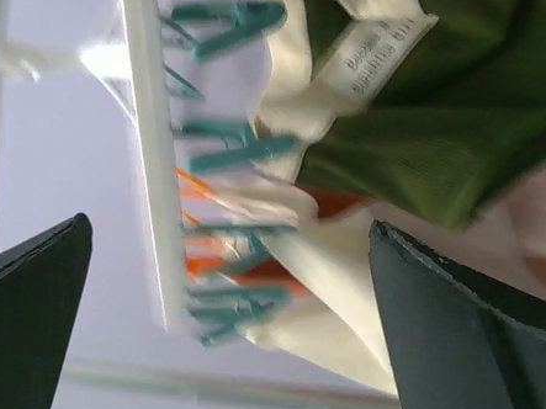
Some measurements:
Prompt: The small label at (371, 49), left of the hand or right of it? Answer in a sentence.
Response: With respect to the fingers, the small label at (371, 49) is located on the right.

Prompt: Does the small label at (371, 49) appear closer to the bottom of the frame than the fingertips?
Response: No.

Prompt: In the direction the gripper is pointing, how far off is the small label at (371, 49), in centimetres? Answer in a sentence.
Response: Ignoring sideways offset, the small label at (371, 49) is ahead of the fingertips along the gripper's axis by 13.8 centimetres.

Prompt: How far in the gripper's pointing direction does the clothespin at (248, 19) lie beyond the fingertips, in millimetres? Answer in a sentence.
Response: Measured along the approach axis, the fingertips are short of the clothespin at (248, 19) by 132 millimetres.

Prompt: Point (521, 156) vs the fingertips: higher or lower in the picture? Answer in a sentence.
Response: In the picture, point (521, 156) appears higher than the fingertips.

